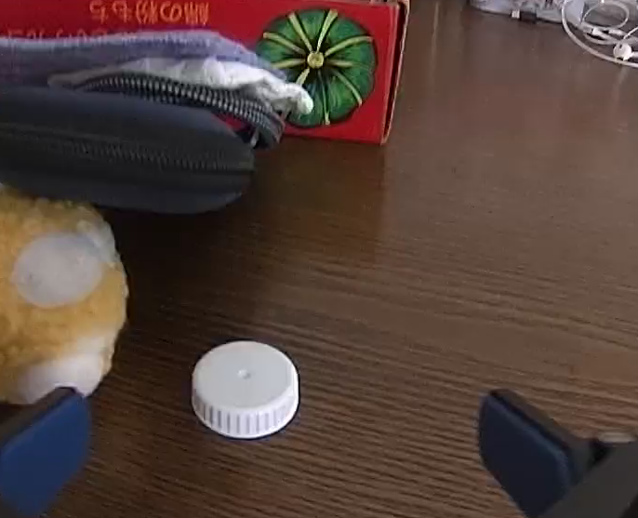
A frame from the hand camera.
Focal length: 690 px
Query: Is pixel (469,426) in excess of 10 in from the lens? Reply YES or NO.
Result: NO
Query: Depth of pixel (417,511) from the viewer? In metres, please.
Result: 0.166 m
